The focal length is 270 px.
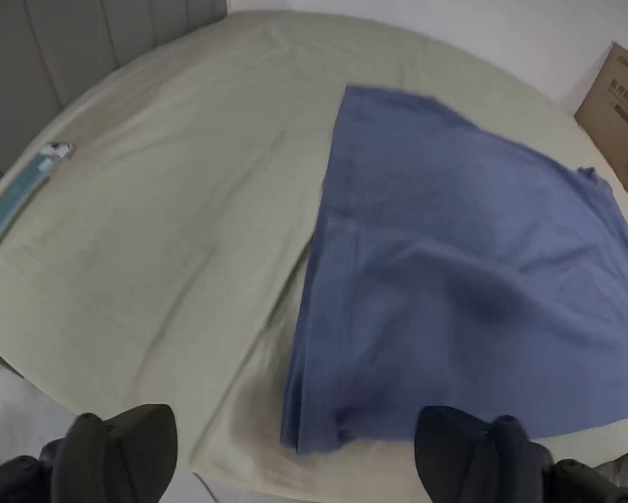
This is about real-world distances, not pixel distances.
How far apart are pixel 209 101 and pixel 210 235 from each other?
204 millimetres

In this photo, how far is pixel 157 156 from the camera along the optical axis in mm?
215

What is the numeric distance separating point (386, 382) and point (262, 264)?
4.00 inches

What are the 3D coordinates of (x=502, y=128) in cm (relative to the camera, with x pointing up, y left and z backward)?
(20.6, -30.3, -34.3)

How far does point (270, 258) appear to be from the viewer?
0.548 ft

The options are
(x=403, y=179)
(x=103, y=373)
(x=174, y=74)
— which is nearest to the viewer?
(x=103, y=373)

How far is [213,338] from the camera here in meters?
0.136

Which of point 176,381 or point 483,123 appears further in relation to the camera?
point 483,123

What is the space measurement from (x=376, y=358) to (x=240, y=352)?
0.253ft

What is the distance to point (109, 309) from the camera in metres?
0.136

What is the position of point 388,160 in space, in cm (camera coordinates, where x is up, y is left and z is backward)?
(8.4, -6.9, -23.6)

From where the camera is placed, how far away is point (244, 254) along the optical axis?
16.7cm

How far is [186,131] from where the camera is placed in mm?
238

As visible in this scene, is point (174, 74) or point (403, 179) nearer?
point (403, 179)

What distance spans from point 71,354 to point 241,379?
4.63 inches

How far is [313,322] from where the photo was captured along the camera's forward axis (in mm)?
148

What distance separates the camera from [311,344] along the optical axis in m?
0.141

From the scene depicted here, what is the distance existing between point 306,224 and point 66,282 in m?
0.184

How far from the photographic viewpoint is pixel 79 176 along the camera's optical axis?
0.652ft

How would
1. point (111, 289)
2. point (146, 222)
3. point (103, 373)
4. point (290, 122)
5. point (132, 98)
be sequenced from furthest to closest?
point (132, 98), point (290, 122), point (146, 222), point (111, 289), point (103, 373)

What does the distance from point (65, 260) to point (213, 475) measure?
0.187 meters

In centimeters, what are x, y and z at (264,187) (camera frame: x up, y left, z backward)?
(4.9, 3.7, -20.0)

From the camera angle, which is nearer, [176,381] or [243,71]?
[176,381]
